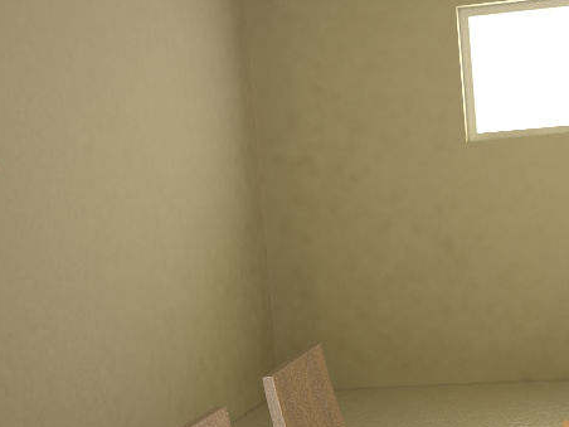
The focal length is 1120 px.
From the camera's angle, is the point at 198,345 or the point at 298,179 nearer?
the point at 198,345

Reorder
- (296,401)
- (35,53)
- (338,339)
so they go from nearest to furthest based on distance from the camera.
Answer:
(296,401) < (35,53) < (338,339)

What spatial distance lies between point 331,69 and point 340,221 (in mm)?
966

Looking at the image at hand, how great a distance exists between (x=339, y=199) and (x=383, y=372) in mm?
1148

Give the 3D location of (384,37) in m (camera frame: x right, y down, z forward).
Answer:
(0.63, -1.11, 7.06)

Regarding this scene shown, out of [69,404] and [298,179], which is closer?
[69,404]

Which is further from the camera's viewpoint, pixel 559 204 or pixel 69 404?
pixel 559 204

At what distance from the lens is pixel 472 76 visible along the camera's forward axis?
700cm

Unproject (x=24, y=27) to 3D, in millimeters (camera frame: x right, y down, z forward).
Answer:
(-1036, -748, 4684)

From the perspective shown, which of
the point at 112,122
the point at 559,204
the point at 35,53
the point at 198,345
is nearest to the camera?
the point at 35,53

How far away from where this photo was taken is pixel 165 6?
239 inches

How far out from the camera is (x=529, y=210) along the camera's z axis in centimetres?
683

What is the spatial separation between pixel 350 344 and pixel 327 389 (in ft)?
16.8

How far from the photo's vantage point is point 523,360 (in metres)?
6.88

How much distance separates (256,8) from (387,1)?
2.83 ft

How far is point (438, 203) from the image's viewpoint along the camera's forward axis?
23.0 ft

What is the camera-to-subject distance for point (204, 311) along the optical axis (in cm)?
626

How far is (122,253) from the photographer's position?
17.6 feet

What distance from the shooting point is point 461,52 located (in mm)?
6999

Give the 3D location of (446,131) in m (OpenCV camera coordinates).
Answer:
(1.02, -0.52, 6.97)

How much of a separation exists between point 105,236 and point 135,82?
872 millimetres

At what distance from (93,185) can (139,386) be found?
99cm

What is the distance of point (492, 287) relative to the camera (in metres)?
6.92
